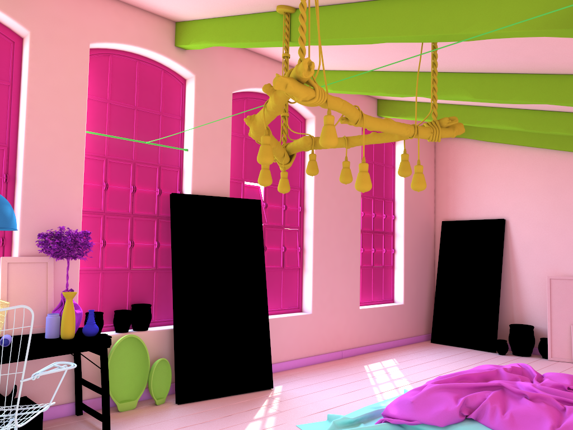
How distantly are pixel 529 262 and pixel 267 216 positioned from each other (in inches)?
178

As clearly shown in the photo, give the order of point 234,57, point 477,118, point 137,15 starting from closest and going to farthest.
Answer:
point 137,15
point 234,57
point 477,118

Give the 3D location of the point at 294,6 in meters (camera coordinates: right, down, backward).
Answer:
(0.06, -1.78, -4.14)

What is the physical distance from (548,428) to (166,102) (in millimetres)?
4878

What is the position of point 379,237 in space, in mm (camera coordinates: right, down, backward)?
(1601, 291, -8526)

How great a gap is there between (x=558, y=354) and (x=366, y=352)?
288 centimetres

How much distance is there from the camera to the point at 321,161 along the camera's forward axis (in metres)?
7.23

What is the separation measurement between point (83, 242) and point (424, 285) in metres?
6.47

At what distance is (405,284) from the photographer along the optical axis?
28.4ft

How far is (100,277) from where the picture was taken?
202 inches

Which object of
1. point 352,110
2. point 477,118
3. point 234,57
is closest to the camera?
point 352,110

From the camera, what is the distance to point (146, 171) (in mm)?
5529

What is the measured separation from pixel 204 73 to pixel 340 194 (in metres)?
2.78

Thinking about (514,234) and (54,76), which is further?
(514,234)

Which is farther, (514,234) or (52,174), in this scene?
(514,234)

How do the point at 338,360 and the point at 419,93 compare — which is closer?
the point at 419,93

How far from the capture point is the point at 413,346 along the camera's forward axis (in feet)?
27.7

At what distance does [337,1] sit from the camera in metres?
3.77

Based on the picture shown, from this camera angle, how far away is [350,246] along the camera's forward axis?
25.0ft

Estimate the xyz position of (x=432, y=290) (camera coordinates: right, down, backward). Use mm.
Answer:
(2723, 1299, -9271)

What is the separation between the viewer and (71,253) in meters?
4.26

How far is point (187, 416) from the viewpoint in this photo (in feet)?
15.3

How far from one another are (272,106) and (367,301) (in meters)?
5.92
